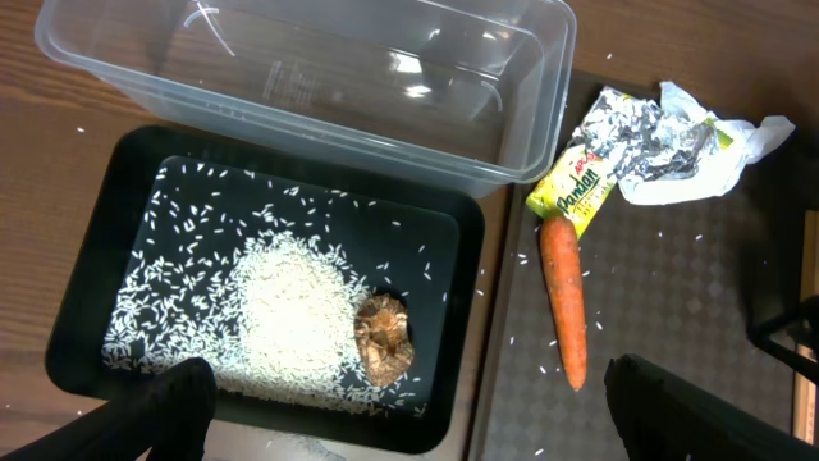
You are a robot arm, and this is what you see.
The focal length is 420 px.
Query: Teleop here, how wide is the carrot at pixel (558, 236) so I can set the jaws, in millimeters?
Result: Somewhere near 24 millimeters.
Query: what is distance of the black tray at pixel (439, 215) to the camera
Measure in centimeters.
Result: 34.3 centimeters.
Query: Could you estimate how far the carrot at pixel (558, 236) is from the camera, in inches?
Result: I'd estimate 12.6 inches.
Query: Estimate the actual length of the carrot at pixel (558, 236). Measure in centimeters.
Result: I'd put the carrot at pixel (558, 236) at 13.4 centimeters.
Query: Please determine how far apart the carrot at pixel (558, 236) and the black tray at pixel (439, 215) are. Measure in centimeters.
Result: Close to 9.5 centimeters.
